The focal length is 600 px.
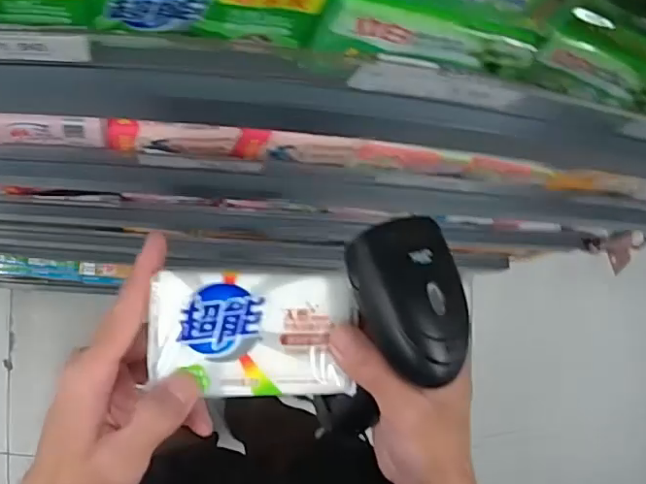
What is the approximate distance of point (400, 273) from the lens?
313mm

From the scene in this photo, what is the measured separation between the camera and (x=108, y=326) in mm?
295

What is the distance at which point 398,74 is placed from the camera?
305 mm

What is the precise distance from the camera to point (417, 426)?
1.049ft

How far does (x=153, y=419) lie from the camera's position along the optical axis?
27.9 cm

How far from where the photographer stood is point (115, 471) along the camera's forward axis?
272mm
